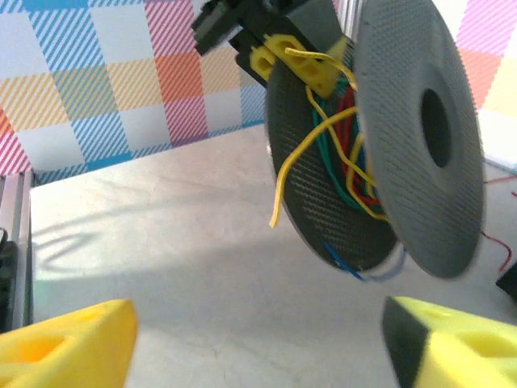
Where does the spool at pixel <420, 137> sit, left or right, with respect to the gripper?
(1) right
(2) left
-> (1)
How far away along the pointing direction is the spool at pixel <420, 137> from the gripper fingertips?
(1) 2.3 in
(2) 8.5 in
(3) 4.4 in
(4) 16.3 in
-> (3)
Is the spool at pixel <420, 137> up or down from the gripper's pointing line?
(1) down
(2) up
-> (2)
